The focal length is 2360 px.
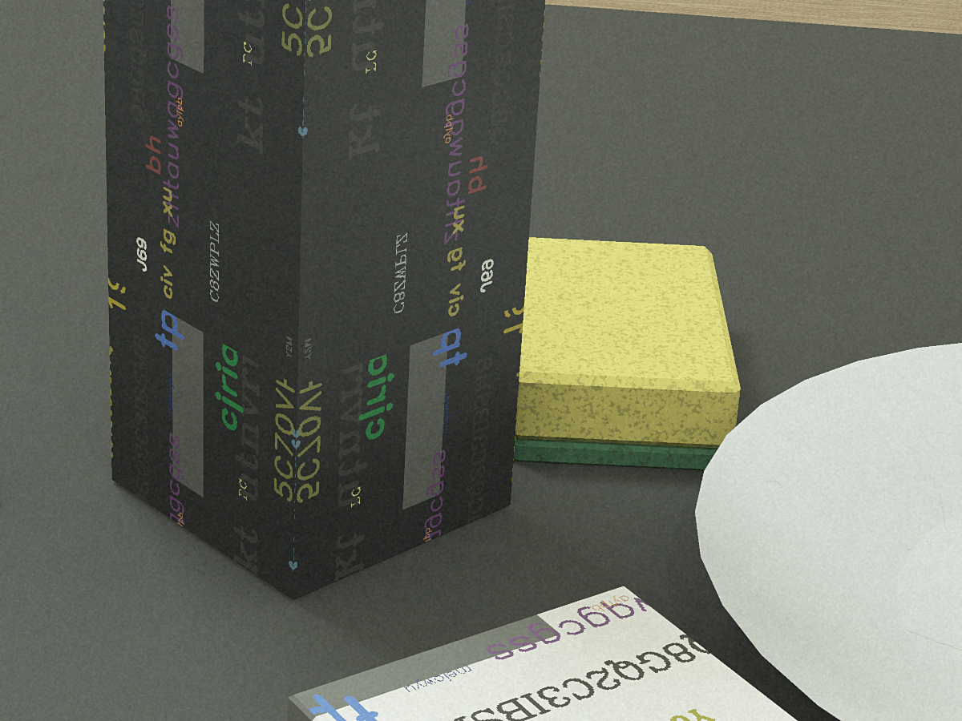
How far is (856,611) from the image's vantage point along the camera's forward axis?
1.695 feet

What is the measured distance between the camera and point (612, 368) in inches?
22.80

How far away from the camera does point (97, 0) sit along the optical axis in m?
0.885

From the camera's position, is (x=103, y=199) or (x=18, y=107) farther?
(x=18, y=107)

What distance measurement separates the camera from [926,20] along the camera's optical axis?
13.065ft

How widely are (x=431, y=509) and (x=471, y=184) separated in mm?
80

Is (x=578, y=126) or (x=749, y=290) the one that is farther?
(x=578, y=126)

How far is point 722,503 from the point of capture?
1.738 feet

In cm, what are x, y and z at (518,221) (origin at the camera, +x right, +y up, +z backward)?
(0.8, 3.1, -52.8)

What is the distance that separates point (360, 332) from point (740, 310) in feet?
0.636

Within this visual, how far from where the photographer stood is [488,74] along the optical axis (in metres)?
0.504

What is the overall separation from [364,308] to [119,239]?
0.066m

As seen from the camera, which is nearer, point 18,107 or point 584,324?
point 584,324

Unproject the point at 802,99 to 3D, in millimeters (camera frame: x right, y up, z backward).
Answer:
(113, 92, -830)

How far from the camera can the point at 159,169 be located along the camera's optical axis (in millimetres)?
513

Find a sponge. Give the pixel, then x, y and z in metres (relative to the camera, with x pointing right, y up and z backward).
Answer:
[624,356], at (0.035, 0.001, -0.585)

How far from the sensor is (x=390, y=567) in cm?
53.7

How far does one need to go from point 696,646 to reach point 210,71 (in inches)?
6.08
